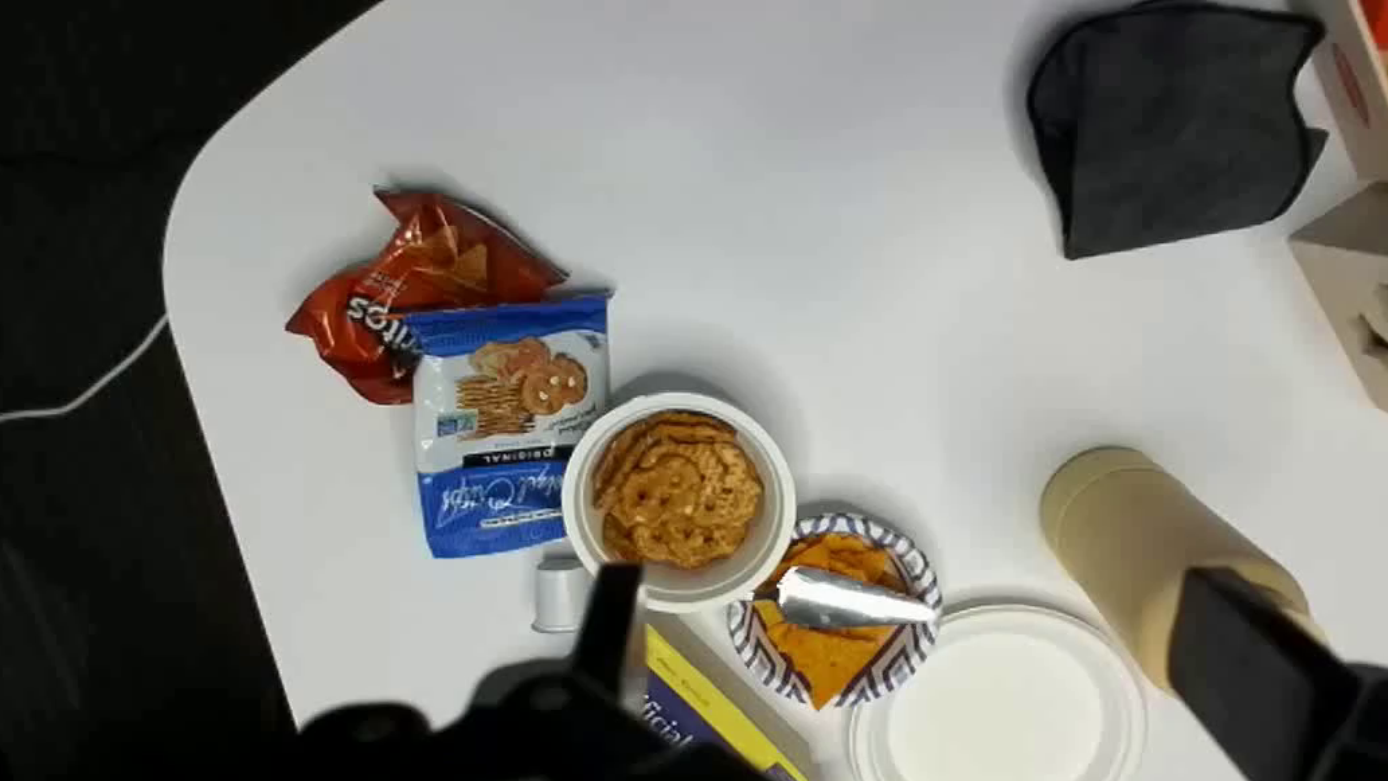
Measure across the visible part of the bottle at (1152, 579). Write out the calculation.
True span ≈ 8.7 cm
Edges: (1103, 617), (1227, 522)
Apparent span = √((1227 - 1103)² + (617 - 522)²) = 156 px
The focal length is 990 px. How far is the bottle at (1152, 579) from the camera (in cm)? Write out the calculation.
Depth = focal length · true span / apparent span = 990 · 8.7 / 156 = 55.2 cm
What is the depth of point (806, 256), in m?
0.65
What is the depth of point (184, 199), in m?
0.65
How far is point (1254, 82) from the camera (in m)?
0.58
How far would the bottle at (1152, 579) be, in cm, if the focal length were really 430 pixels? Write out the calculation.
Depth = focal length · true span / apparent span = 430 · 8.7 / 156 = 24.0 cm
